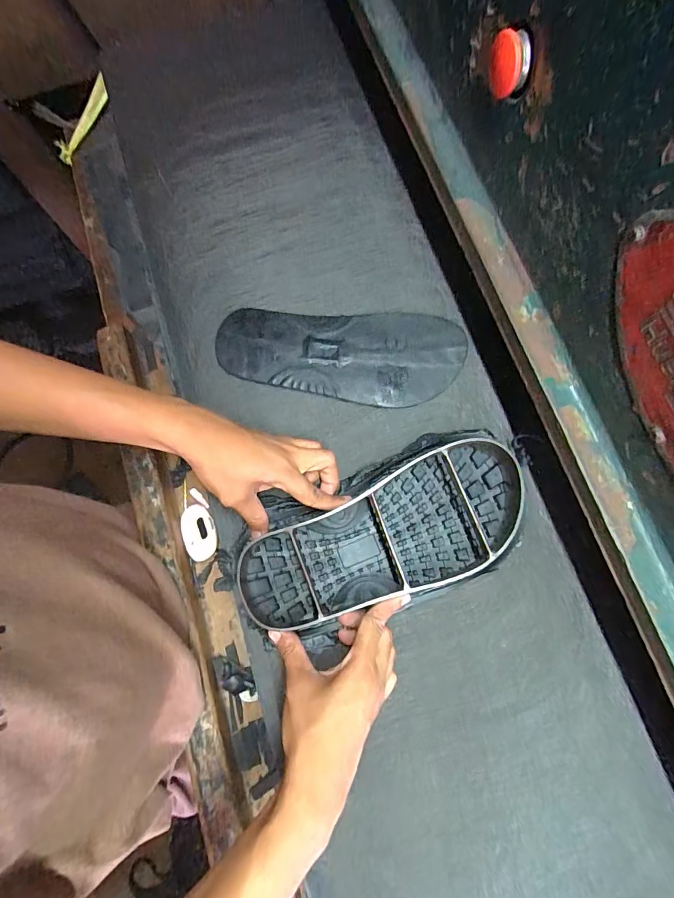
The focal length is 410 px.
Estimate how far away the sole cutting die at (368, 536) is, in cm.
39.5
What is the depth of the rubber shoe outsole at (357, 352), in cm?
45.7
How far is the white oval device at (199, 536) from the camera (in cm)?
46.6
